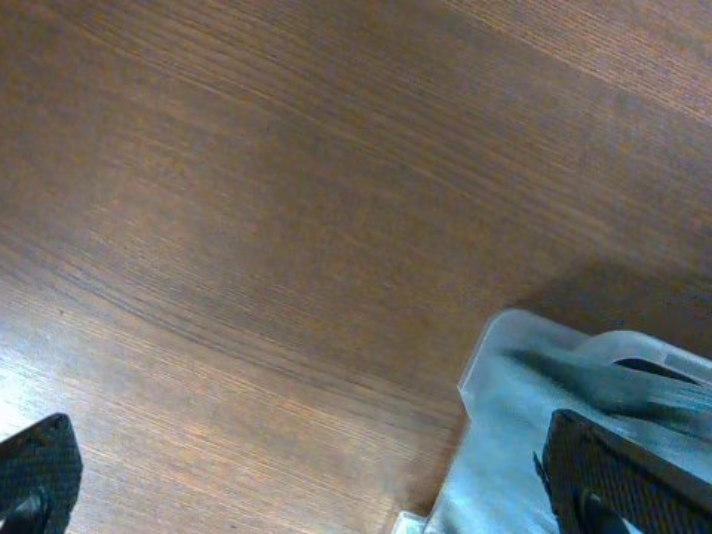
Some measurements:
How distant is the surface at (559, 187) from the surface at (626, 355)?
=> About 126 millimetres, straight-line.
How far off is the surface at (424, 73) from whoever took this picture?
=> Approximately 317 millimetres.
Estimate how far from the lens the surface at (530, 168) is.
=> 332 millimetres, roughly.
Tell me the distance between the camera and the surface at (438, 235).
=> 333 millimetres.
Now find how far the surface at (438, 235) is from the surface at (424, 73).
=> Looks like 106 millimetres.
